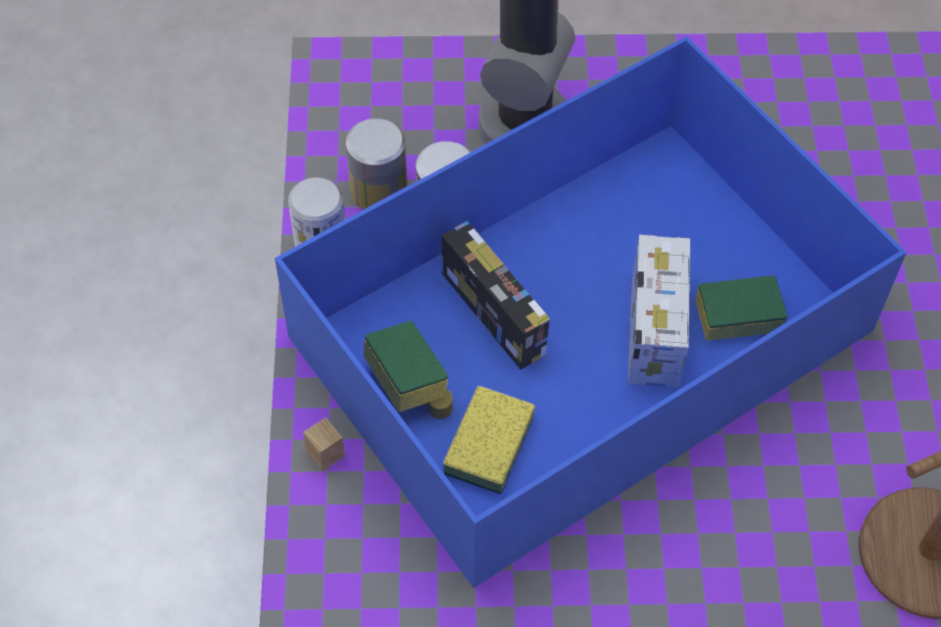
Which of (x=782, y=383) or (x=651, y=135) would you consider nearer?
(x=782, y=383)

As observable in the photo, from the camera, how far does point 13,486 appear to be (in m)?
2.586

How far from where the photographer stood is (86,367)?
8.888ft

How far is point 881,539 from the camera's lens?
69.55 inches

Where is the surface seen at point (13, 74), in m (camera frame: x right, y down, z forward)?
(-0.895, -0.467, 3.066)

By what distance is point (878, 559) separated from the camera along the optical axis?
1753 millimetres

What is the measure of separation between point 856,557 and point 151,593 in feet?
3.924

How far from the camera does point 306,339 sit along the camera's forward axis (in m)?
1.845

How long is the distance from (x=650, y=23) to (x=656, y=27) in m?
0.017

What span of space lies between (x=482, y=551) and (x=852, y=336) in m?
0.550

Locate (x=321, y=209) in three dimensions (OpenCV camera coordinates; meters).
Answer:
(-0.178, -0.125, 1.876)

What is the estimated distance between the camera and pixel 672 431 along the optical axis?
1760 mm

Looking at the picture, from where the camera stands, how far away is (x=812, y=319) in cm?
176.5

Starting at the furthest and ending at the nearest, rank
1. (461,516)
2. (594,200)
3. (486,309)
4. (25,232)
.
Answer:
(25,232)
(594,200)
(486,309)
(461,516)

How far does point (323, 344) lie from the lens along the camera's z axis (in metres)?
1.781

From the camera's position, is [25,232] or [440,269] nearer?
[440,269]

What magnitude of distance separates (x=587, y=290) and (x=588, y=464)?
13.43 inches
